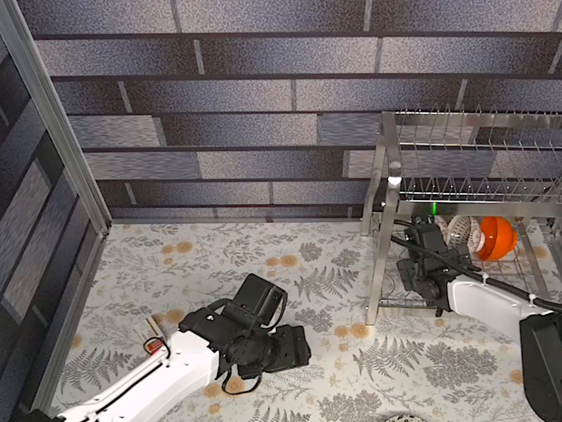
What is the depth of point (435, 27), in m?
0.911
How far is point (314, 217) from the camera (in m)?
1.269
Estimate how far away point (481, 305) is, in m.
0.665
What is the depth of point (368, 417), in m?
0.914
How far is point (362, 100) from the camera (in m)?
1.023
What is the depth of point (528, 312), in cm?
59.0
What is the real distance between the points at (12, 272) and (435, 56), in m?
0.920
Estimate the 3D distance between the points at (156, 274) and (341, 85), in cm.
60.2
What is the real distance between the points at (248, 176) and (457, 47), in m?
0.542
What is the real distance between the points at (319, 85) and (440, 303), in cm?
52.7
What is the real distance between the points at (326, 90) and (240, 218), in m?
0.422
